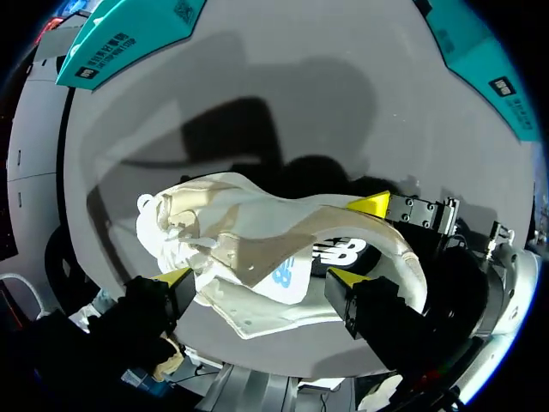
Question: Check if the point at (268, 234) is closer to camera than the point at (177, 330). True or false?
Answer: True.

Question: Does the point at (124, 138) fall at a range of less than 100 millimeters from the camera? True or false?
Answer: False.

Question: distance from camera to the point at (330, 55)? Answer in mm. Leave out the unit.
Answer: 146

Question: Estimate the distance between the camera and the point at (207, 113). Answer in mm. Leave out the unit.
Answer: 190

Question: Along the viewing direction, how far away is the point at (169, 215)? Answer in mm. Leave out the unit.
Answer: 149

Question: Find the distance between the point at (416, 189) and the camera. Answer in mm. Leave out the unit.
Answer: 157

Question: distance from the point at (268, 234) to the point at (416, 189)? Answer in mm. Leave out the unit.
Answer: 181

